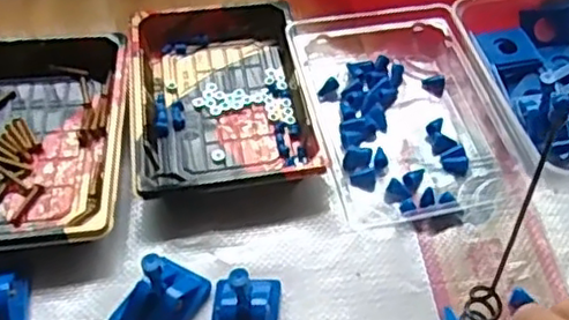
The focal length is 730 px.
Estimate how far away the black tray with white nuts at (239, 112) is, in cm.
47.2
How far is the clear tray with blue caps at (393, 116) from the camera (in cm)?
47.4
